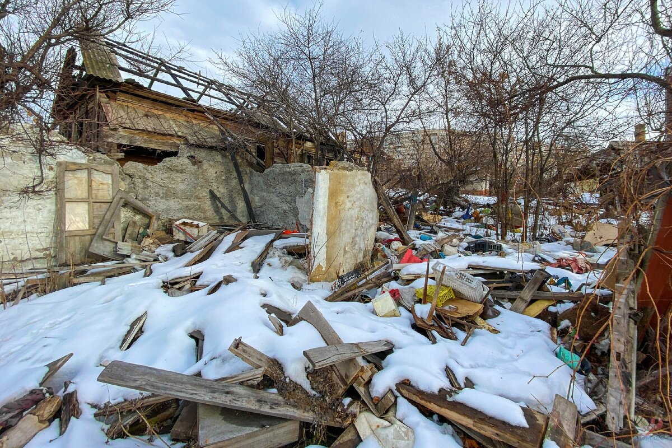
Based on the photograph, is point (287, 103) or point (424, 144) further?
point (424, 144)

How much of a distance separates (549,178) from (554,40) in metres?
3.19

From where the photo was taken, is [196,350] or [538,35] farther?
[538,35]

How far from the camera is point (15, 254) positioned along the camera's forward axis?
5.61 m

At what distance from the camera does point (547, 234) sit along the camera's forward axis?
26.5 ft

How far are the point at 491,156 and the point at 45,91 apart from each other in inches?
468

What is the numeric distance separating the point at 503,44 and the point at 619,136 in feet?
12.4

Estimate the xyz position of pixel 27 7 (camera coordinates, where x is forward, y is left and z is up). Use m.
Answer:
(4.73, 4.85, 3.42)

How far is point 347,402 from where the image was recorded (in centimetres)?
224

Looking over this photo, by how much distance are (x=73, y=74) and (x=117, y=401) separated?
6648mm

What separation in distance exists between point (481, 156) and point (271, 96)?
7514mm

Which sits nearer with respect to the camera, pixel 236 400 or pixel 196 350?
pixel 236 400

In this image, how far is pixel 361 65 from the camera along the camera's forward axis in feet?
25.8

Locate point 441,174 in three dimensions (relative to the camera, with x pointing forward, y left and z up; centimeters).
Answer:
(1153, -405, 190)

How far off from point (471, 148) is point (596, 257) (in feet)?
17.2

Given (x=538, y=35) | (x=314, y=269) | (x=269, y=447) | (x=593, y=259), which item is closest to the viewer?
(x=269, y=447)

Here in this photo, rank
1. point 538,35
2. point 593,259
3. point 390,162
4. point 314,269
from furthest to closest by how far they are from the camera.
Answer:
point 390,162, point 538,35, point 593,259, point 314,269

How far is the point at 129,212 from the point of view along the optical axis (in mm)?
6879

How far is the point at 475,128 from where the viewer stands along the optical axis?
7586 millimetres

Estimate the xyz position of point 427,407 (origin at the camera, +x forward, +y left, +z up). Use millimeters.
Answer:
(2203, -671, -1344)

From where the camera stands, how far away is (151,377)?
2.06 m

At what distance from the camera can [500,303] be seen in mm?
3928

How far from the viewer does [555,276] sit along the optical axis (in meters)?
4.50
